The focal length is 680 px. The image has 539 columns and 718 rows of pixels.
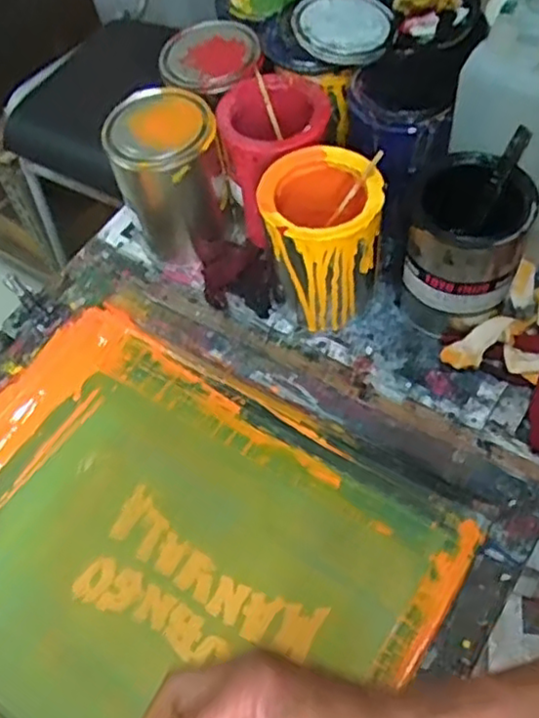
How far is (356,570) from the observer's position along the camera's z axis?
0.53 m

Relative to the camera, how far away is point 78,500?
0.60 m

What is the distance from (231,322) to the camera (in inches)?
27.51

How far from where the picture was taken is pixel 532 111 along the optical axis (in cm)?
55.3

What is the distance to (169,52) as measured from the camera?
0.70 m

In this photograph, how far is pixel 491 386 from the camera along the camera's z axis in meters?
0.63

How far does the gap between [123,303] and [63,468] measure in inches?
6.66

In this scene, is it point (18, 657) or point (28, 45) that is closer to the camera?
point (18, 657)

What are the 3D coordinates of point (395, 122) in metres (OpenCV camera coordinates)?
(0.117, -0.217, 0.625)

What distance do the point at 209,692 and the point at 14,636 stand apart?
0.28 meters

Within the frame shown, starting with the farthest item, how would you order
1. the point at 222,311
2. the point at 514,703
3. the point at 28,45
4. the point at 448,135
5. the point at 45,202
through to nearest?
the point at 28,45, the point at 45,202, the point at 222,311, the point at 448,135, the point at 514,703

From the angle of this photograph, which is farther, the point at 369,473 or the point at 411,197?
the point at 411,197

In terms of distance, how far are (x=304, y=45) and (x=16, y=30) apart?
1033 millimetres

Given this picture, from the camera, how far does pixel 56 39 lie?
1.43 m

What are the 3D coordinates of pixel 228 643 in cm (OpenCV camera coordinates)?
(-3.1, 21.3, 50.4)

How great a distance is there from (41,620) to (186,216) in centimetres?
40.1

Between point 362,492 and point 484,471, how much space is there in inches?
3.92

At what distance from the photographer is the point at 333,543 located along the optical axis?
1.779 ft

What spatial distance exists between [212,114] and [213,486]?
1.150 feet

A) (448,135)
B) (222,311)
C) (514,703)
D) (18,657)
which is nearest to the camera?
(514,703)

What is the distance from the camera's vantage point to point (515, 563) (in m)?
0.48

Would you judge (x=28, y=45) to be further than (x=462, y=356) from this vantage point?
Yes

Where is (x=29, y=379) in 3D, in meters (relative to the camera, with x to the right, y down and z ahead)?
(-0.230, 0.020, 0.656)
